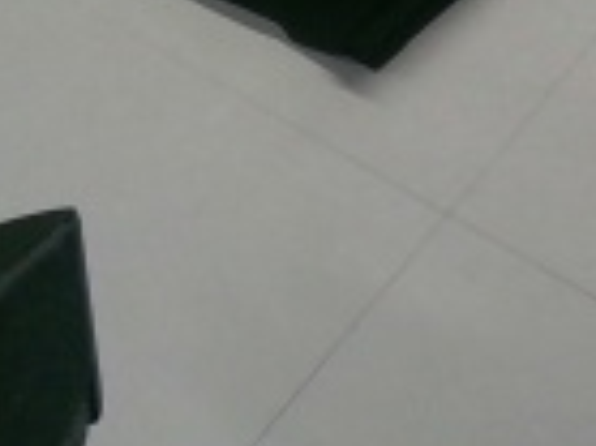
### Quick one: depth of point x=216, y=113 in mm?
Around 252 millimeters

### Judging from the image, how far is point x=280, y=319 from point x=242, y=332 in mm?
Around 9 millimeters

### Would you say point x=229, y=130 sits under 300 millimeters away from the camera? Answer yes or no.
Yes

